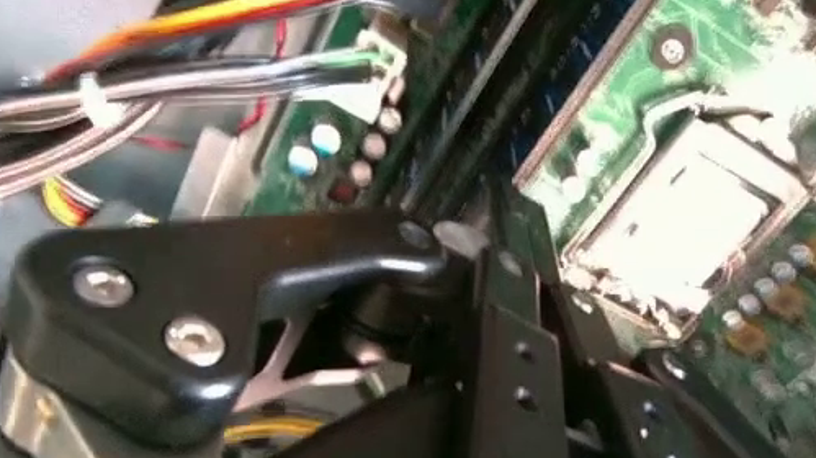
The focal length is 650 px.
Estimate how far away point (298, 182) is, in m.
0.193
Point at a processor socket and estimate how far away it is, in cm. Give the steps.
Location: (672, 236)
Opposite edges: (613, 301), (756, 146)
Span in the image = sqrt((756 - 613)^2 + (301 - 146)^2) = 211 px
Physical span ≈ 6.3 cm
Depth = focal length * physical span / span in the image = 650 * 6.3 / 211 = 19.4 cm
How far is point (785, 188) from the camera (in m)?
0.188
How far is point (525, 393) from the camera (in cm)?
8.7
